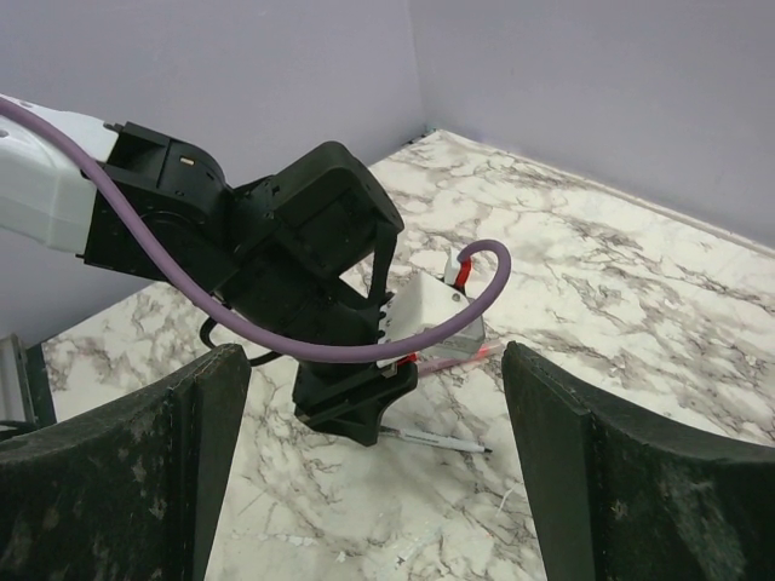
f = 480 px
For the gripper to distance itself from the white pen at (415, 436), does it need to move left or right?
Left
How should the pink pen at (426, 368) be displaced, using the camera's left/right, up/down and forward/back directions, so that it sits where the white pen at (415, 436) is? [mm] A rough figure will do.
Left: 13mm; down: 54mm; back: 43mm
